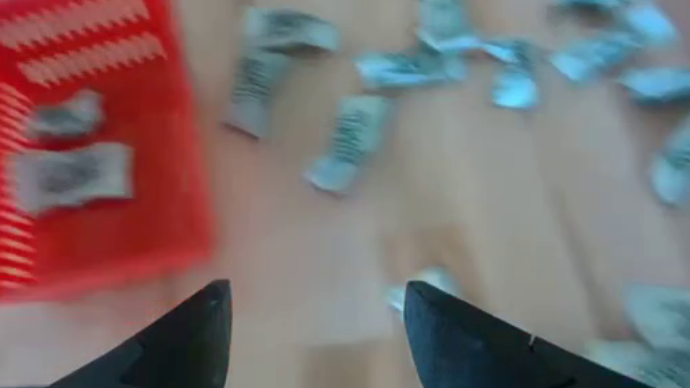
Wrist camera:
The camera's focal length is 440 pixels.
Is the red basket @ x=57, y=38 farther from the gripper's fingertips than 9 centimeters, taking the shortest straight path? True or false?
Answer:
true
Which way does the red basket @ x=57, y=38 have to go in the picture to reach the stray packet @ x=364, y=110? Up or down?
Answer:
down
In the picture, do the jaws of the gripper sit to the left or to the right of the stray packet @ x=364, y=110?
Answer:
left
